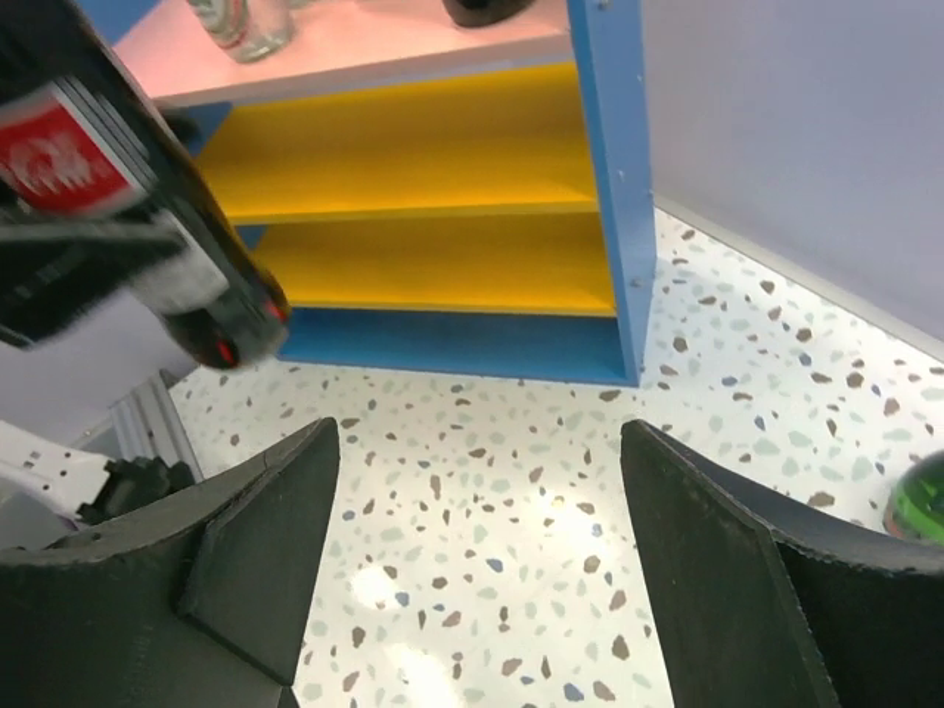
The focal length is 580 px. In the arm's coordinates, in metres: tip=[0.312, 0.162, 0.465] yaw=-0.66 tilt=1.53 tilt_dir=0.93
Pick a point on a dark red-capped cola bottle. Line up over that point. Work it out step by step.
Dark red-capped cola bottle: pixel (90, 151)
Where the gripper would land: (627, 693)
Error right in the picture ≈ -0.132 m
Error up in the picture ≈ 0.109 m
Picture right, in the arm's axes = (cos(yaw), sin(yaw)) = (cos(-0.66), sin(-0.66)) = (0.790, -0.613)
Picture up, in the arm's axes = (-sin(yaw), cos(yaw)) = (0.613, 0.790)
Move = error right * picture right + error up * picture up = -0.132 * (0.790, -0.613) + 0.109 * (0.613, 0.790) = (-0.037, 0.167) m
Target = tip + move = (0.312, 0.162) + (-0.037, 0.167) = (0.275, 0.329) m
Length of the move = sqrt((-0.037)^2 + 0.167^2) = 0.171 m
Already lined up (within 0.02 m)? 0.171 >= 0.02, so no
